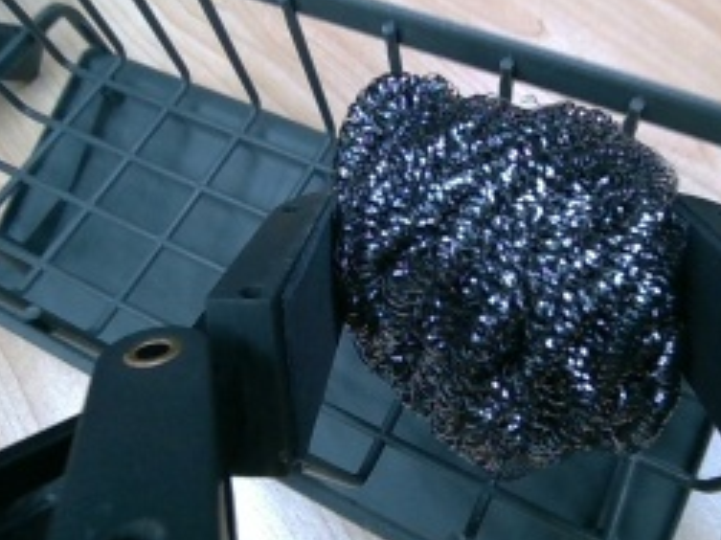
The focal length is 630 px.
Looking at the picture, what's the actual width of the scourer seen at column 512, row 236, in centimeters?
5 cm
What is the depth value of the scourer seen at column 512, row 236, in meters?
0.08 m
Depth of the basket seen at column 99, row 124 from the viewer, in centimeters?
21 cm
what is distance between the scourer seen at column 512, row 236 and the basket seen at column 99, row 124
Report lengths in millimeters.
178 mm
